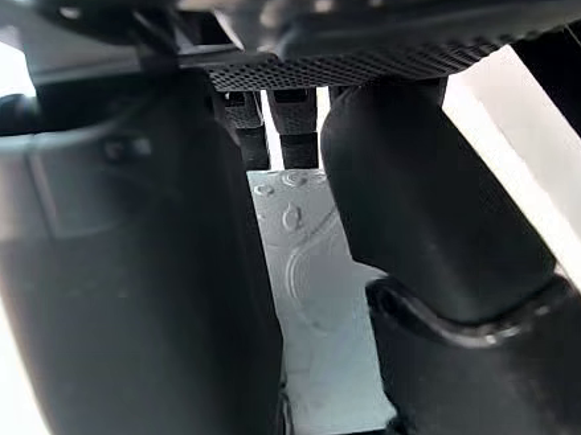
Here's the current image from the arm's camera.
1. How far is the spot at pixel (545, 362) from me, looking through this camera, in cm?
approx. 6.3 cm
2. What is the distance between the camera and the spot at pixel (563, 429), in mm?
approx. 62 mm
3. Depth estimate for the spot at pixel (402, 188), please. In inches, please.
approx. 2.7 in
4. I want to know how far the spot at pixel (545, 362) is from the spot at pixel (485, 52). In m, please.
approx. 0.054 m
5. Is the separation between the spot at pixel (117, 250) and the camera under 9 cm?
yes
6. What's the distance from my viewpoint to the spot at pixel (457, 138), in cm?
approx. 7.3 cm
